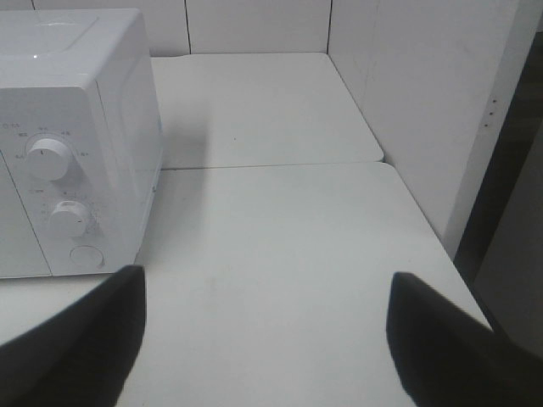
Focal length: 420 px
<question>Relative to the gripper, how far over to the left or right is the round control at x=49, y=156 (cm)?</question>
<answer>Roughly 19.8 centimeters left for the round control at x=49, y=156.</answer>
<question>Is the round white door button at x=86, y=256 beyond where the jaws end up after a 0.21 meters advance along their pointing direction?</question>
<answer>Yes.</answer>
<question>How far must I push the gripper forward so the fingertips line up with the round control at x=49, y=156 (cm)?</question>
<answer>About 28.1 centimeters.</answer>
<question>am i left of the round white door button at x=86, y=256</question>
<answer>No.</answer>
